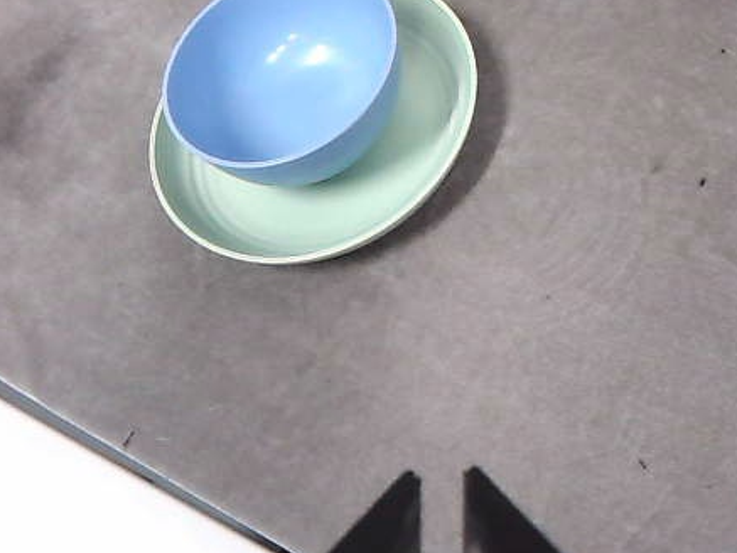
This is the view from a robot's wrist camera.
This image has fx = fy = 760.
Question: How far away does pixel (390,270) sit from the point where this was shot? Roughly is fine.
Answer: 413 mm.

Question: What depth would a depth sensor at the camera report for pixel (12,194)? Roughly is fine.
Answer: 530 mm.

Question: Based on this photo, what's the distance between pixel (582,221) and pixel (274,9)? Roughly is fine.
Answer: 223 mm.

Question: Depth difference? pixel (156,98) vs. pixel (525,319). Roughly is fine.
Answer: 153 mm.

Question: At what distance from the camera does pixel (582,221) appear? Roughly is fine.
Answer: 387 mm.

